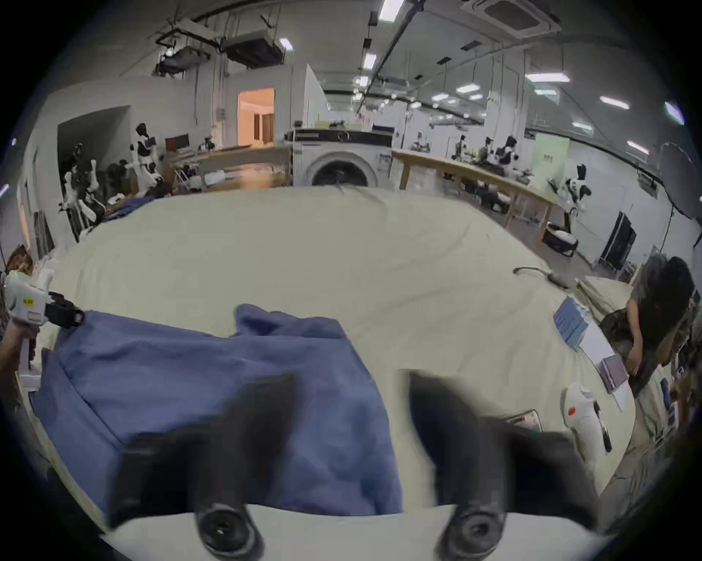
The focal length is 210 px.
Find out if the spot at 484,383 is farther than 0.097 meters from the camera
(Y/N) Y
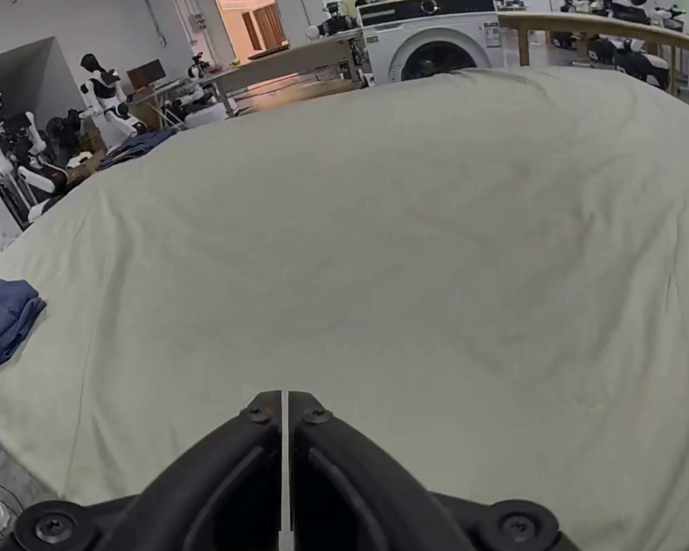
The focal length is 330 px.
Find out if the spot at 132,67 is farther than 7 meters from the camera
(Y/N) N
